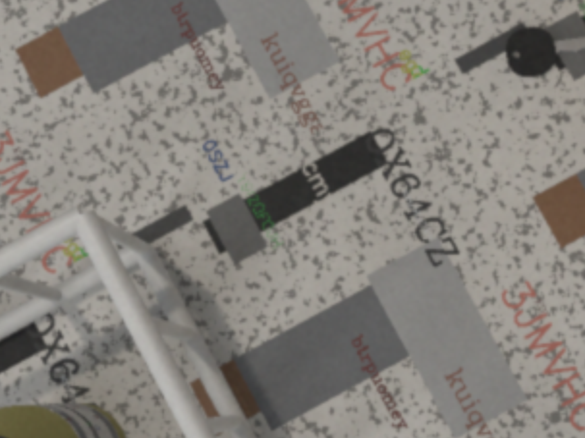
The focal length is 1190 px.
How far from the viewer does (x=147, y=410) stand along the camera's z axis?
608mm

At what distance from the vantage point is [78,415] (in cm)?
55.1

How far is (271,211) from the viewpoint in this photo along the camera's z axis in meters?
0.616

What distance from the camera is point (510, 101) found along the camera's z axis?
0.613 metres

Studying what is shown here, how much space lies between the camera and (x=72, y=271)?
24.47 inches

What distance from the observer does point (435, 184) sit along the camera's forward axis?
610mm

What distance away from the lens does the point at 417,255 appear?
0.606 m
